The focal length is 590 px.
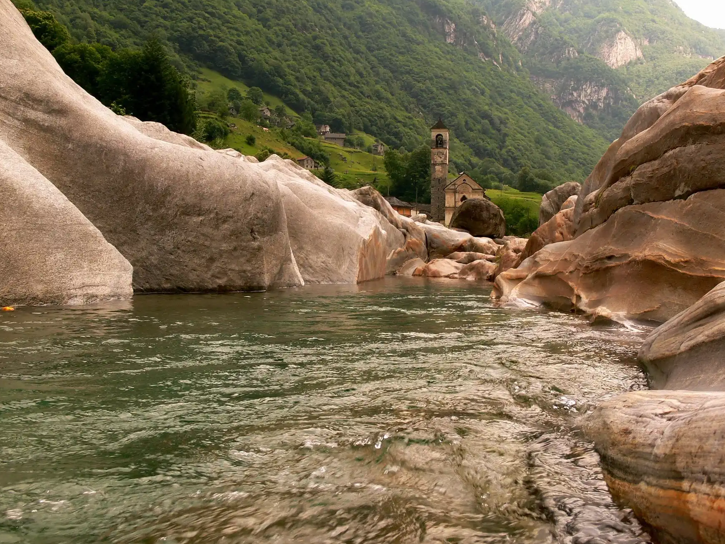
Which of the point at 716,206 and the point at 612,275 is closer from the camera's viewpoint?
the point at 716,206

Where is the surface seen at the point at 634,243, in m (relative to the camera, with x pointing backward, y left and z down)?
(-10.17, -4.75, -0.50)

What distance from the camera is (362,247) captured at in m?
22.6

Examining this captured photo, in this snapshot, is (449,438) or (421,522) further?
(449,438)

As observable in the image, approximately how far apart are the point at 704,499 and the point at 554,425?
2007 millimetres

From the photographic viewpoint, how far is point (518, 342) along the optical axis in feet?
26.2

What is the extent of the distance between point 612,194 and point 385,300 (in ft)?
19.3

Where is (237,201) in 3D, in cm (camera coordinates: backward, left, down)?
(-1498, 317, -179)

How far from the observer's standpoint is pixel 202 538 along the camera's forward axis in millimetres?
2647

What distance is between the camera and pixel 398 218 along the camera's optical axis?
36985 millimetres

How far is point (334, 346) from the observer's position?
7448 millimetres

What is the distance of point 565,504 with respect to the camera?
305 cm

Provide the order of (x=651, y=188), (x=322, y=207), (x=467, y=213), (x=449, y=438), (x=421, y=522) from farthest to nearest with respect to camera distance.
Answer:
1. (x=467, y=213)
2. (x=322, y=207)
3. (x=651, y=188)
4. (x=449, y=438)
5. (x=421, y=522)

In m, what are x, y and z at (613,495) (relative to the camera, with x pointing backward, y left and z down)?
(-3.10, -1.34, 1.19)

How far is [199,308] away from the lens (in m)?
11.1

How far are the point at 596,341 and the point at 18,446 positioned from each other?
7.13 m

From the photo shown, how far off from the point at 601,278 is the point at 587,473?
841 cm

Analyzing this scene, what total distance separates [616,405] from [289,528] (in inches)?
90.2

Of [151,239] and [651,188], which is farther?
[151,239]

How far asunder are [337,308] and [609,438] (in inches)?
343

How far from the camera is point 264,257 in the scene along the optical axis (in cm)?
1589

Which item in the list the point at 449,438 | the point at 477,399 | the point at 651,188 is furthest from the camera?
the point at 651,188

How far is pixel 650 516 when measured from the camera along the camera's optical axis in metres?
2.72
